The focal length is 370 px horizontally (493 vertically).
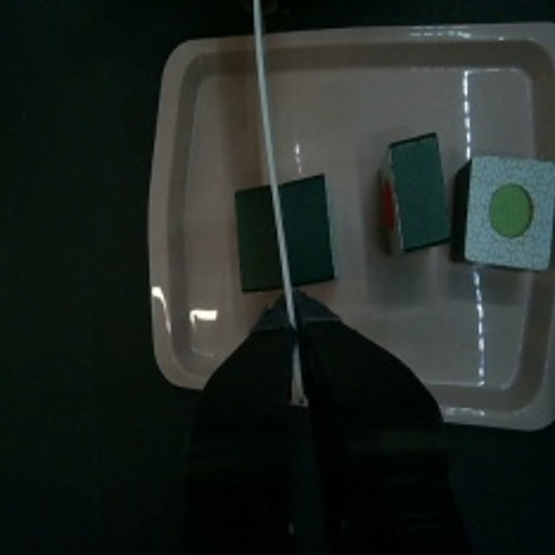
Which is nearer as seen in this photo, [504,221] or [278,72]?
[504,221]

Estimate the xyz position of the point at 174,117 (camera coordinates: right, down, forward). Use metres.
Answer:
(-0.063, -0.074, 0.227)

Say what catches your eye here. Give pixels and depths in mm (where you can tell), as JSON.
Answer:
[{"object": "blade", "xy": [264, 115]}, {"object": "tray", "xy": [214, 115], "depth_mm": 233}]

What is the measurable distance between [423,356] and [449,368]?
0.047 feet

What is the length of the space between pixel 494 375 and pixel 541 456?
39 millimetres

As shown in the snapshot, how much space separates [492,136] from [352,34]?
0.289 feet

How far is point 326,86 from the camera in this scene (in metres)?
0.220

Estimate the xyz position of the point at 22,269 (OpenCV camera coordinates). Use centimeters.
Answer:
(-17.9, -0.4, 25.9)

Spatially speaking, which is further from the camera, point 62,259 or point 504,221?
point 62,259

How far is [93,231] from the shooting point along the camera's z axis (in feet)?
0.817

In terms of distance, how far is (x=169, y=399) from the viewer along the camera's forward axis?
0.235 metres

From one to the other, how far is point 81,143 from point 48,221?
47 millimetres

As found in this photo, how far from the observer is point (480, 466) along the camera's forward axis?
0.654ft

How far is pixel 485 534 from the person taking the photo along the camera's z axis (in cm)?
19.8

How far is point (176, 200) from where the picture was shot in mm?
231

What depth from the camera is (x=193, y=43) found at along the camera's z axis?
0.228 meters

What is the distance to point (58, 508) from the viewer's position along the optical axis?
248 mm

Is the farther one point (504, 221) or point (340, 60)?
point (340, 60)
